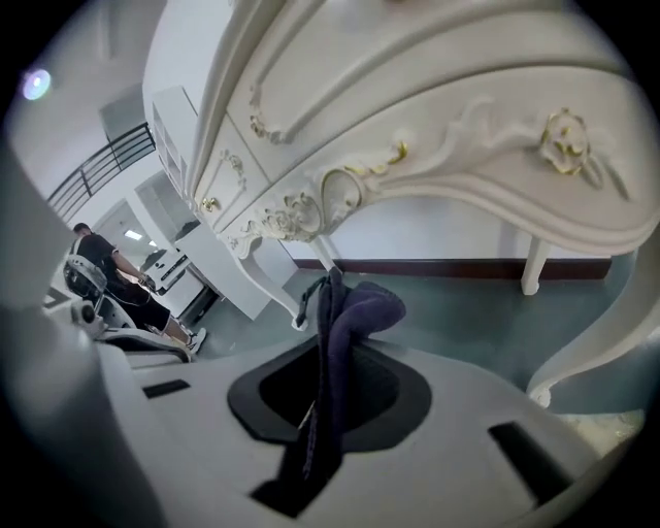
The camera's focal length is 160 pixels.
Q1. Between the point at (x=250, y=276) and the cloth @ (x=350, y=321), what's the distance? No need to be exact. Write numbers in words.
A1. Fifty-eight centimetres.

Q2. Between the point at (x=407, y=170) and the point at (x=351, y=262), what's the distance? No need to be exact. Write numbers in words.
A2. Eighty-three centimetres.

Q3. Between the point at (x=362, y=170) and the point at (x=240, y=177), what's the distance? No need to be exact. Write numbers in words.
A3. Twenty centimetres.

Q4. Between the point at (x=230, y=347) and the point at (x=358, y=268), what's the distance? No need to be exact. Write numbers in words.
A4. One hundred twelve centimetres.

